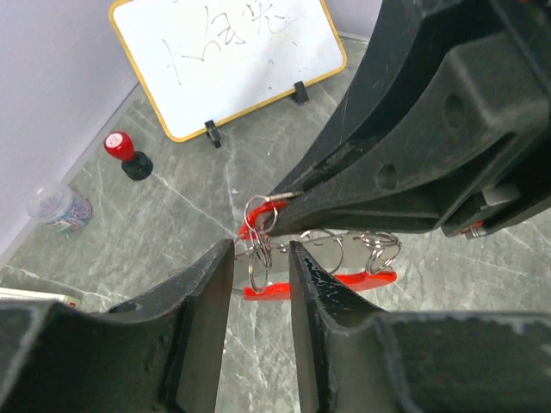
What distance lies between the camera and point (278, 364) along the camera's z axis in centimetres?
37.3

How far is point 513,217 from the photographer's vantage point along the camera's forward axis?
4.57 inches

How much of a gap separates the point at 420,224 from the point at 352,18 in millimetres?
582

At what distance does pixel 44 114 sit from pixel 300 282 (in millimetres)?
544

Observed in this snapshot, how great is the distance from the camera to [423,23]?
0.079 metres

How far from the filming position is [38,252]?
0.473 metres

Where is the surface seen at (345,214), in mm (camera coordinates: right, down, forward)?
(31, 3, 146)

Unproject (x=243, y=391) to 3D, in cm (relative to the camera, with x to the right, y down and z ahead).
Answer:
(-3.4, 20.0, 36.6)

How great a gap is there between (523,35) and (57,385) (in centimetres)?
9.7

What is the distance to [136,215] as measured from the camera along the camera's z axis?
18.90 inches

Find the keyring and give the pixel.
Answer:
(372,261)

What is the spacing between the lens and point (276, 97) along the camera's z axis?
511 mm

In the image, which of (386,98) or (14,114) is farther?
(14,114)

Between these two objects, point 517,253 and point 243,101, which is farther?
point 243,101

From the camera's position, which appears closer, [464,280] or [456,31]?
[456,31]

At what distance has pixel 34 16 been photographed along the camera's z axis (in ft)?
1.412

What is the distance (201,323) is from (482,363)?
54mm

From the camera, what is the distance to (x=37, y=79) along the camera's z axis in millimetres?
462
